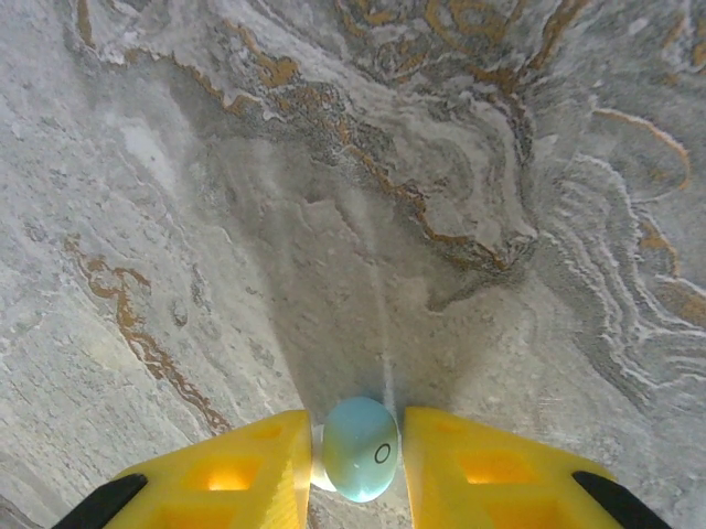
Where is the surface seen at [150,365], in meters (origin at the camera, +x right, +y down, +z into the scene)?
(-0.055, 0.027, 0.116)

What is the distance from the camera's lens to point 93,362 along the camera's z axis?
0.407 ft

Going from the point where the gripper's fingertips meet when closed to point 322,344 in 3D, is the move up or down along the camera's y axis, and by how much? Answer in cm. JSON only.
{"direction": "up", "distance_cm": 1.8}

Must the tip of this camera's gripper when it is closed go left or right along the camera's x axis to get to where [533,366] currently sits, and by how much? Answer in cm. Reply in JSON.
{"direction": "right", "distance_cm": 3.2}

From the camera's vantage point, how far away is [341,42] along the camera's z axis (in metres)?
0.072

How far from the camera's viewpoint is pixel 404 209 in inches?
3.07

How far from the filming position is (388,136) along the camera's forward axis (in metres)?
0.075

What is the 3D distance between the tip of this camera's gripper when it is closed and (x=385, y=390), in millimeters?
10

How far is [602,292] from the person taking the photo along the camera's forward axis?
0.071 meters

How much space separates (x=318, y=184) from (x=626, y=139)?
0.167ft

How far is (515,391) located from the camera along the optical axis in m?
0.082

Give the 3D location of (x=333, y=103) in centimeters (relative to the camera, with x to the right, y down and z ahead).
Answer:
(-0.4, -2.9, 7.6)

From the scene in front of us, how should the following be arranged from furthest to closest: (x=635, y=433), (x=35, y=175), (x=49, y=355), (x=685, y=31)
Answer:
1. (x=49, y=355)
2. (x=35, y=175)
3. (x=635, y=433)
4. (x=685, y=31)

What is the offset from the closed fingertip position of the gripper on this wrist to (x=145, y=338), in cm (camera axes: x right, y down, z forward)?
(-5.6, -1.6, 2.0)

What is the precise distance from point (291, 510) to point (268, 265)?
4.7 cm

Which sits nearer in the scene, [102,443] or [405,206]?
[405,206]

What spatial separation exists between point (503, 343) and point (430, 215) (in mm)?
28

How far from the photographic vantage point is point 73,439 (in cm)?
14.1

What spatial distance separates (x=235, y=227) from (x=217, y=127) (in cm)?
2.1

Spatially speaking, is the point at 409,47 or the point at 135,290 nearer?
the point at 409,47

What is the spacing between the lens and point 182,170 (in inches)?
3.60

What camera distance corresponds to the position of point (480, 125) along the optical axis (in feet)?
0.227

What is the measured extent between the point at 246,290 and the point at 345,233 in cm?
2.8

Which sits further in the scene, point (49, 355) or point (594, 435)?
point (49, 355)

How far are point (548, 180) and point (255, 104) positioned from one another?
5.4 centimetres

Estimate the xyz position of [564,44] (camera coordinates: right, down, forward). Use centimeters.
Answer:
(3.0, -3.2, 6.2)

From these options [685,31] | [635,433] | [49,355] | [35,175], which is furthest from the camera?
[49,355]
